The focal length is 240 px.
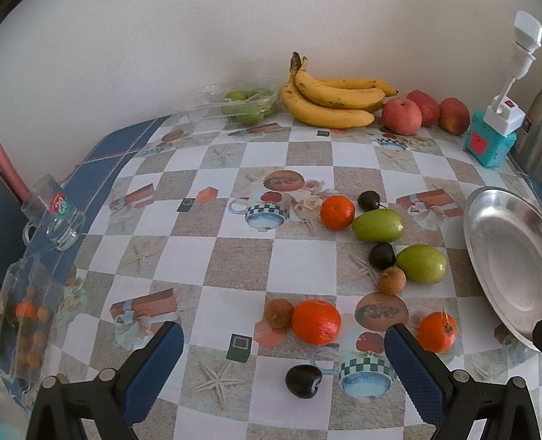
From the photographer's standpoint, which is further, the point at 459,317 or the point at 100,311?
the point at 100,311

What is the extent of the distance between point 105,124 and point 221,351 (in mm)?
745

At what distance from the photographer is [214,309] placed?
0.22 meters

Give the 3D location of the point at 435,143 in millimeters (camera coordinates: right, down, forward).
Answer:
(293, -151, 352)

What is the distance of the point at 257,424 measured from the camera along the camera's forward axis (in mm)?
144

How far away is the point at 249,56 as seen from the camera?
0.44 m

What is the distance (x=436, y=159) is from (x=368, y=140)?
118 millimetres

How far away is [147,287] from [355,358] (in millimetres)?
229

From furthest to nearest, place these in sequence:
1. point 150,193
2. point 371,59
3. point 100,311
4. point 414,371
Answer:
point 371,59 > point 150,193 > point 100,311 > point 414,371

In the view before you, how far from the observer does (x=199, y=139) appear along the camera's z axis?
42.4cm

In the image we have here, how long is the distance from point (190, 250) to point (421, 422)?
0.30 m

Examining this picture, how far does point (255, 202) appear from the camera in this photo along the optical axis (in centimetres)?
30.0

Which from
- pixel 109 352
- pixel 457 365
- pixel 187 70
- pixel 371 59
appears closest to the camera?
pixel 457 365

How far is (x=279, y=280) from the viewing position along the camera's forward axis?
0.23 metres

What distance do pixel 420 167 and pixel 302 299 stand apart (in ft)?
0.88

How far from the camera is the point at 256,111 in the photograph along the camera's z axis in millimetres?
405

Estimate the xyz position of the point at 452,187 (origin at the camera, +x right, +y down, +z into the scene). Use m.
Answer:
(0.263, -0.057, 0.280)

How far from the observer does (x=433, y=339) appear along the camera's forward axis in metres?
0.15

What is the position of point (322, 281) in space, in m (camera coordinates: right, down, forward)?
(0.049, 0.058, 0.222)

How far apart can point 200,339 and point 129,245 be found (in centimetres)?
17.2

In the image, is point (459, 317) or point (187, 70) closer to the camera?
point (459, 317)

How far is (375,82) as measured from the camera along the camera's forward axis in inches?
14.70

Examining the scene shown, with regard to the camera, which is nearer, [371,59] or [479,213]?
[479,213]
